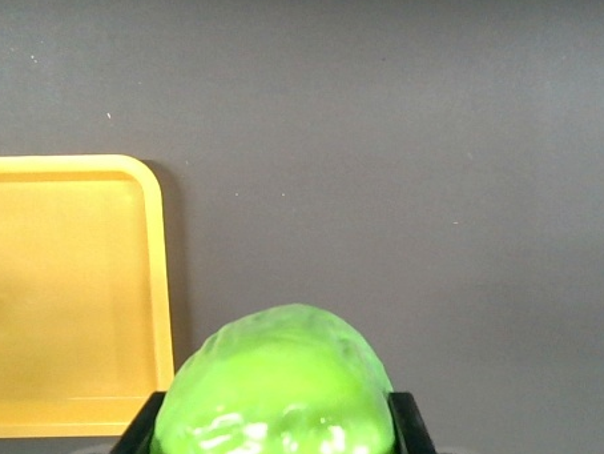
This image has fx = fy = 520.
I'd like the distance from the camera to pixel x=504, y=17. (in centimetres) Tell me briefly.
Answer: Approximately 45.9 cm.
please estimate depth for pixel x=402, y=305
(in centimetres) Tell me briefly.
Answer: Pixel x=402, y=305 sits about 49.8 cm away.
How far is pixel x=128, y=20 from where the picture was taken in centimetres? Tell me briefly.
Answer: Close to 45.3 cm.
What depth would a depth sensor at the camera report for pixel x=524, y=322 in centimetres? Tell me briefly.
Answer: 50.4 cm.
What is the Euclidean distance between pixel x=524, y=322 and pixel x=128, y=20 in centimetres? Tell me briefly.
Answer: Close to 46.5 cm.
Compute the norm of the vector from pixel x=426, y=167 to pixel x=504, y=17. (in centimetres) Tell me briefly.
Answer: Somewhere around 14.7 cm.
pixel x=188, y=133 further than 30 cm from cam
True or false?
Answer: true
What's the z-distance of pixel x=426, y=167 from the camera in centimetres? Tell me briefly.
Answer: Roughly 47.8 cm.
